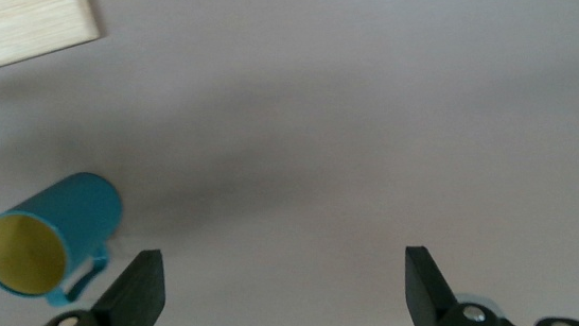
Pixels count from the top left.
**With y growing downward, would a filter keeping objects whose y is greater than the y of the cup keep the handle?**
yes

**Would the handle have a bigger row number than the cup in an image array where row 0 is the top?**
yes

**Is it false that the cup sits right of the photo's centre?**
yes

